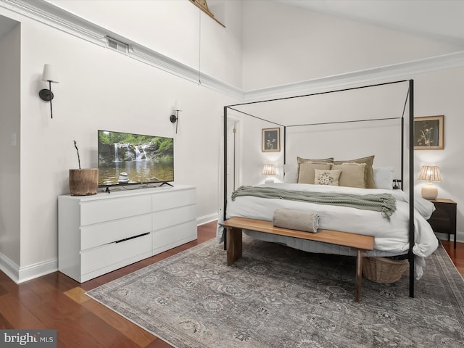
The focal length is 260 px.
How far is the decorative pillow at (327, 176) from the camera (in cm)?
365.8
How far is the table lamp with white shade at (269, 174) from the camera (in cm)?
494.1
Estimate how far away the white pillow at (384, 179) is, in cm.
354.4
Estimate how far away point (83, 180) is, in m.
2.451
